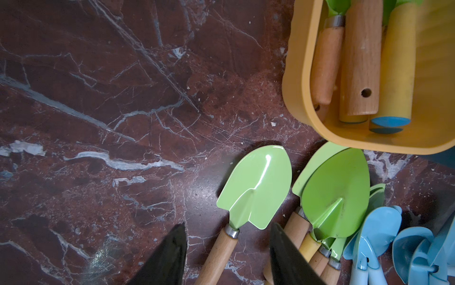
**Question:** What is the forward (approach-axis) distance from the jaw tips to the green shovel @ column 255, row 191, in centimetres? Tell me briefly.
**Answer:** Roughly 8.6 cm.

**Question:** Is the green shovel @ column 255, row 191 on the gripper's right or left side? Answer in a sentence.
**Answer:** I'd say right.

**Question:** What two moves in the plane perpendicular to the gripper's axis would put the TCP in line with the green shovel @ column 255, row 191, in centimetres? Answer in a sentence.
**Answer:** It's 3.5 cm to the right and 5.1 cm down in the gripper's frame.

